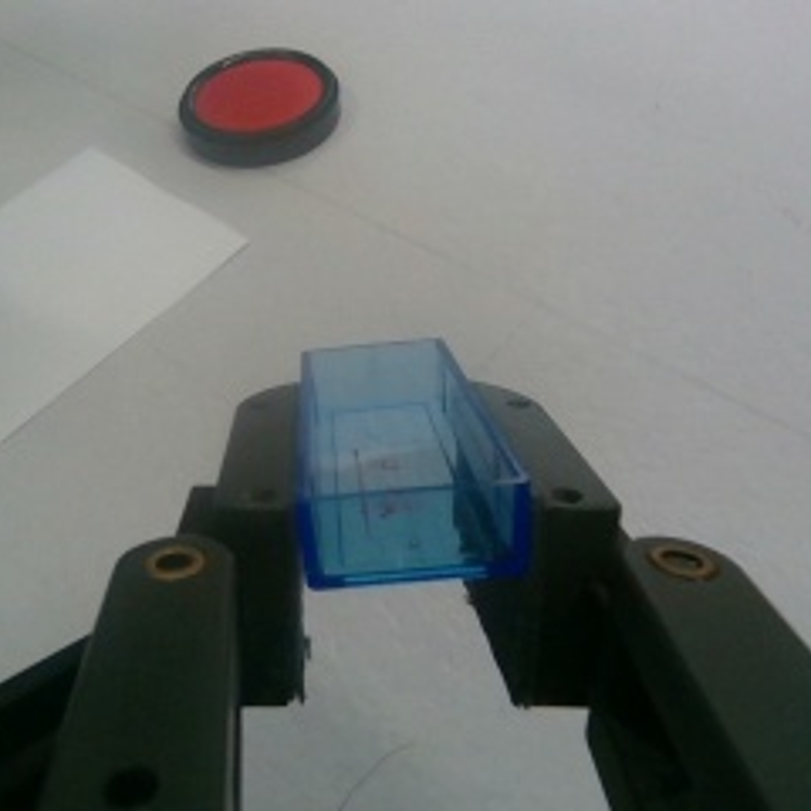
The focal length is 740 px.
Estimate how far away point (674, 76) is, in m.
0.305
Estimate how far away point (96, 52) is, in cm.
37.1
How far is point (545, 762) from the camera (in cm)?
16.4
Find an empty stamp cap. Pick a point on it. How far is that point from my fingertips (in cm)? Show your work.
Where the fingertips would meet: pixel (374, 447), depth ≈ 11.2 cm
Empty stamp cap: pixel (407, 461), depth ≈ 8.4 cm
Forward = object depth - fingertip depth = 8.4 - 11.2 = -2.8 cm
Right of the fingertips ≈ 0.2 cm
Down from the fingertips ≈ 0.0 cm
Straight-line distance = √(forward² + right² + down²) = √((-2.8)² + 0.2² + 0.0²) = 2.8 cm
